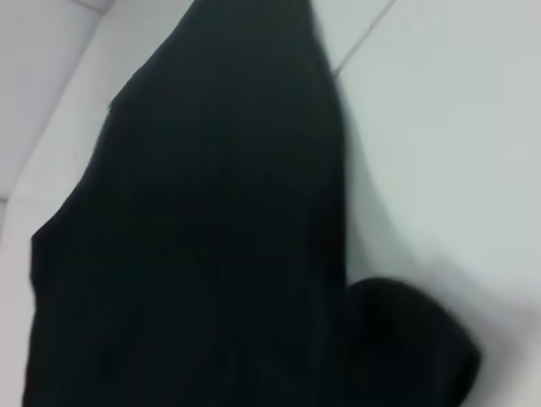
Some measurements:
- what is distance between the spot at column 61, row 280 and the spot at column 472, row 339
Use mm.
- 566 millimeters.
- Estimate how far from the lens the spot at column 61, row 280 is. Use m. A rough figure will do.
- 0.75 meters.
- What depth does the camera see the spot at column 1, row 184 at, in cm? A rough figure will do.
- 121 centimeters.
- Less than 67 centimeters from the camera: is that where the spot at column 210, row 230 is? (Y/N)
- Y.
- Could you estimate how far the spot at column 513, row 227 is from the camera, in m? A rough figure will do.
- 0.26 meters.
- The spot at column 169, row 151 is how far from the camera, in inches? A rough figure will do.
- 23 inches.
